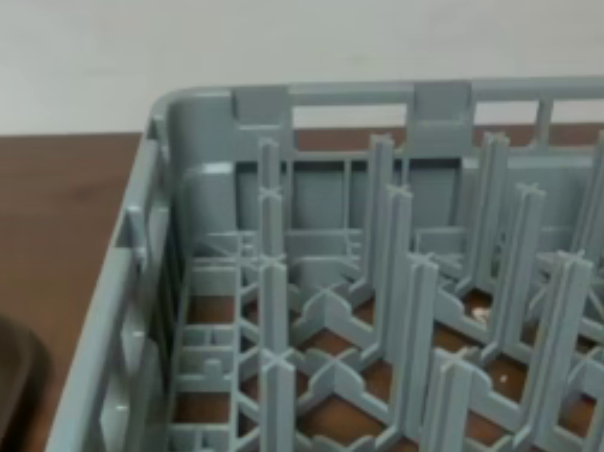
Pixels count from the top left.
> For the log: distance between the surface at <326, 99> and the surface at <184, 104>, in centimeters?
7
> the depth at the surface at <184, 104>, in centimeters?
39
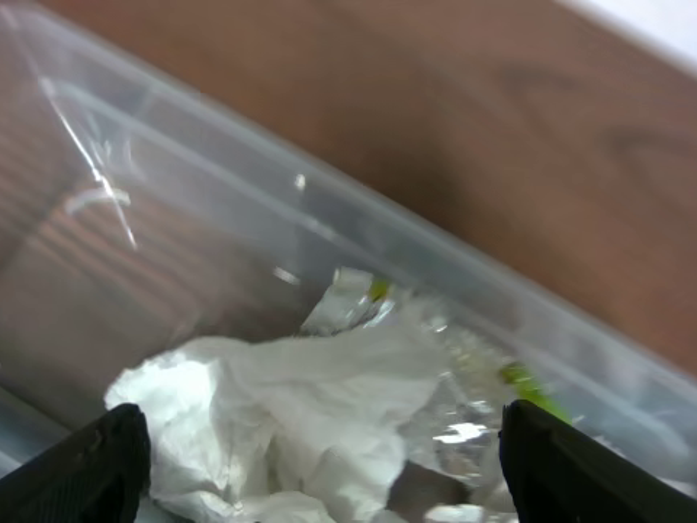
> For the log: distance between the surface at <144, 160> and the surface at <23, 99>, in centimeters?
7
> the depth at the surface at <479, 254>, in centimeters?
28
